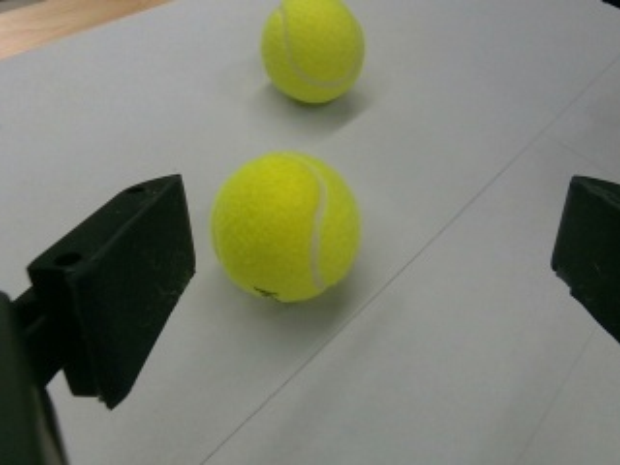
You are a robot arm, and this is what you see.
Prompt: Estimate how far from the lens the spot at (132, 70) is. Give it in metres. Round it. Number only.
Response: 0.31

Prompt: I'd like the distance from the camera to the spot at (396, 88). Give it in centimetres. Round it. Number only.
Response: 31

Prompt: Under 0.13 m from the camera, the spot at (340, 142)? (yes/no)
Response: No.

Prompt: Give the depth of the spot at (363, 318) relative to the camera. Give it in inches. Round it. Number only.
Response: 8

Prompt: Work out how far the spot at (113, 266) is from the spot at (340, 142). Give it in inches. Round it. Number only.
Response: 9

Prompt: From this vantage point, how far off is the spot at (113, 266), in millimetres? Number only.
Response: 71

